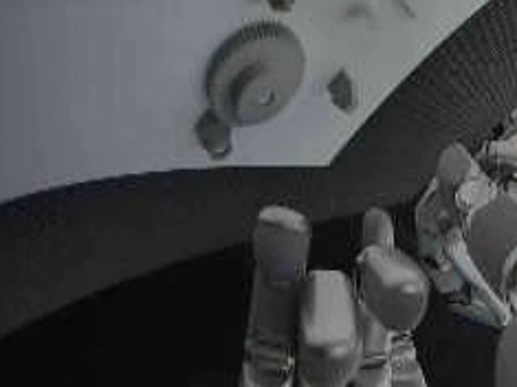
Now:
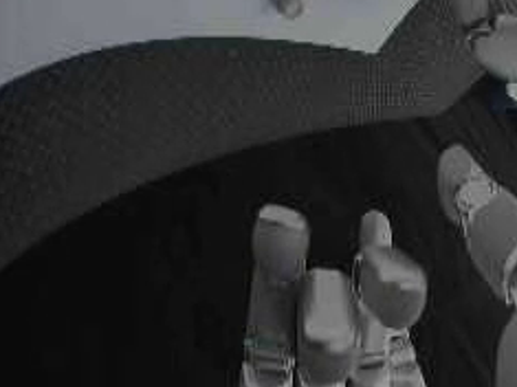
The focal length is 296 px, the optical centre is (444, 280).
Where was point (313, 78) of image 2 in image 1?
[259, 194]
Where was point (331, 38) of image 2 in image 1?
[273, 161]
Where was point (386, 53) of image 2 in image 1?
[337, 166]
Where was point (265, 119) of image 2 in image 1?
[210, 233]
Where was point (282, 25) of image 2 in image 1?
[214, 159]
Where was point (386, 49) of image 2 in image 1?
[336, 162]
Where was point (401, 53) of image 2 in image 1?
[353, 165]
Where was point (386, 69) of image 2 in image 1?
[339, 179]
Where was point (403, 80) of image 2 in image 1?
[359, 185]
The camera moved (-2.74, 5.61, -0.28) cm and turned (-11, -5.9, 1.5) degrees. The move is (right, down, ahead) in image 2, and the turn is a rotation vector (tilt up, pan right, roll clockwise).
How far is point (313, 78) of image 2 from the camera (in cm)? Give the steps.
Match in image 1: (259, 194)
Lens distortion: too large to triangulate
Depth ≈ 27.3 cm
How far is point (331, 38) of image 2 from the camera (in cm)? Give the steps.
Match in image 1: (273, 161)
Lens distortion: too large to triangulate
Depth ≈ 23.6 cm
